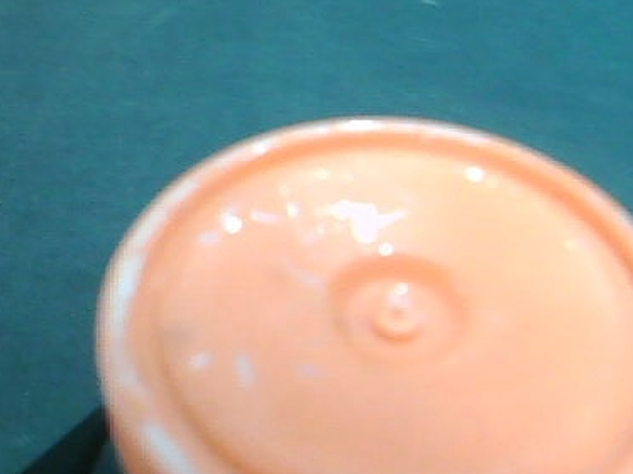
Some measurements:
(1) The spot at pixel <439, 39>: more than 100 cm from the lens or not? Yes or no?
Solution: no
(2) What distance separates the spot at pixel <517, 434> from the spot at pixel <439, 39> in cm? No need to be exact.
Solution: 42
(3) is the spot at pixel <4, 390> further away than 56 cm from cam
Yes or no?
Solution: no
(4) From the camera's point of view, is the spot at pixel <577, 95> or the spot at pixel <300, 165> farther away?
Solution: spot at pixel <577, 95>
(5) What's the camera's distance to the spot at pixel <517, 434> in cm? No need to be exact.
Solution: 7
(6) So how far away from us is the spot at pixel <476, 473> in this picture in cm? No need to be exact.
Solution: 7
